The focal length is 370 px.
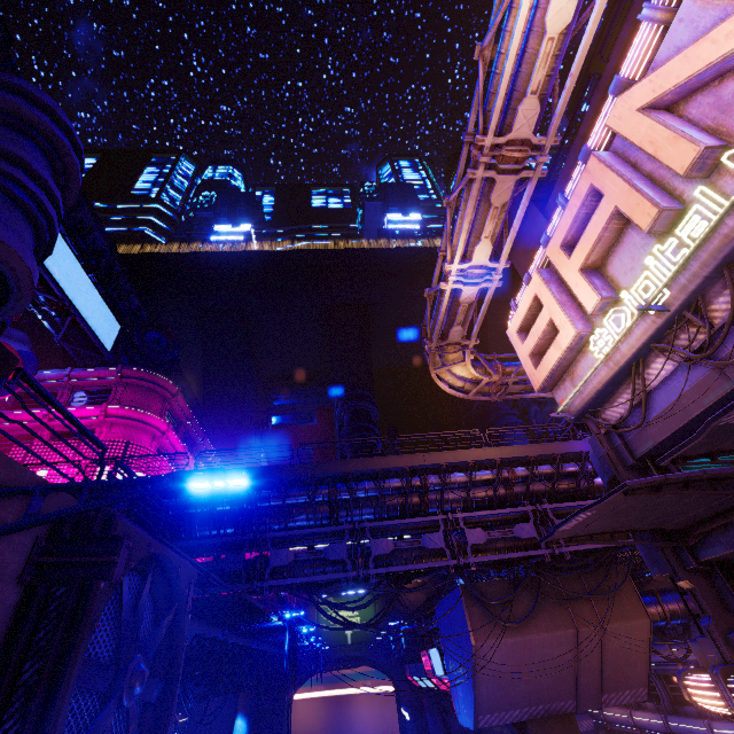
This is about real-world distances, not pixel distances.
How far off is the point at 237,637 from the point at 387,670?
3825 centimetres

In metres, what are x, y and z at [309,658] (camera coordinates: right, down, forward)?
(-6.84, 34.47, 43.34)

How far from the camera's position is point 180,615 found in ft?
26.3

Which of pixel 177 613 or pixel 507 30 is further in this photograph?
pixel 507 30

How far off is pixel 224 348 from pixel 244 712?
178ft

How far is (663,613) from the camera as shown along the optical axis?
21984 millimetres

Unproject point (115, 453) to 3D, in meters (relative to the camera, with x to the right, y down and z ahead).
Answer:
(-21.04, 7.24, 30.67)

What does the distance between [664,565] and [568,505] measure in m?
10.0

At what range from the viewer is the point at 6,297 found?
7.68 m

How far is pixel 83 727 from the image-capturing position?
5367 millimetres

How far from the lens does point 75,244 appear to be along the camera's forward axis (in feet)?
116

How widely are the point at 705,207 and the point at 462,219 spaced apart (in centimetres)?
808

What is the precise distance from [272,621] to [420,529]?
8.38 metres

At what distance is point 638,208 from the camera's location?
926cm

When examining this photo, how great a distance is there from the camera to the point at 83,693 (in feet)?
17.8

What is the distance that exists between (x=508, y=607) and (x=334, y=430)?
180 ft

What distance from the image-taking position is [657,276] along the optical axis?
9.55 m

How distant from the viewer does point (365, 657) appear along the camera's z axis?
4566 cm

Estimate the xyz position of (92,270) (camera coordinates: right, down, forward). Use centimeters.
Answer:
(-2942, -1038, 3931)

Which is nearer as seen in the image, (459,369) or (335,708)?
(459,369)

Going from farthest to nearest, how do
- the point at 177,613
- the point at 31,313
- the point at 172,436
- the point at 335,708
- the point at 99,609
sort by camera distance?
the point at 31,313 > the point at 335,708 > the point at 172,436 > the point at 177,613 > the point at 99,609

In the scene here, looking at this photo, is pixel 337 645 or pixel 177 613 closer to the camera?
pixel 177 613

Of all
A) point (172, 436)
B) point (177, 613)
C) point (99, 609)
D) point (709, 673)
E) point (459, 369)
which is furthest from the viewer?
point (172, 436)
